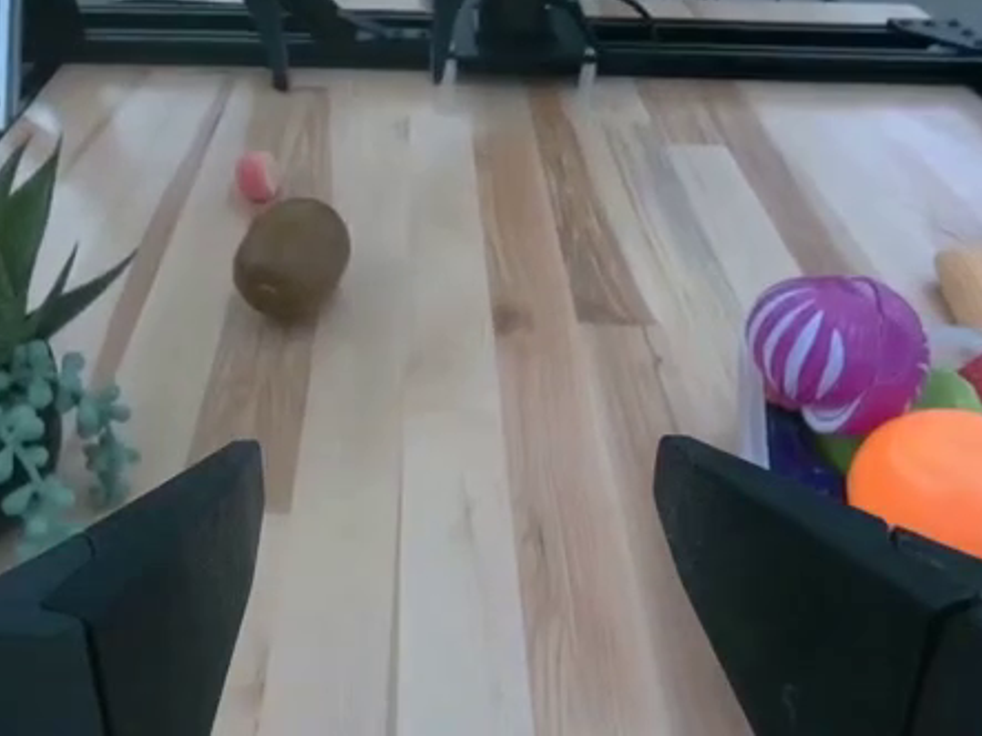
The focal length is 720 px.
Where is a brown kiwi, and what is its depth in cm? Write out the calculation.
Position in the image: (293, 251)
Endpoints: (264, 314), (319, 203)
Size in the image = sqrt((319 - 264)^2 + (314 - 203)^2) = 124 px
Real size: about 6.1 cm
Distance from the camera = focal length * real size / size in the image = 720 * 6.1 / 124 = 35.4 cm
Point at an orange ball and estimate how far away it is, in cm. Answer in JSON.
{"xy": [954, 477], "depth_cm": 19.9}
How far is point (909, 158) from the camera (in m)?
0.49
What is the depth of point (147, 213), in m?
0.43
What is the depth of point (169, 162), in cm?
46.5
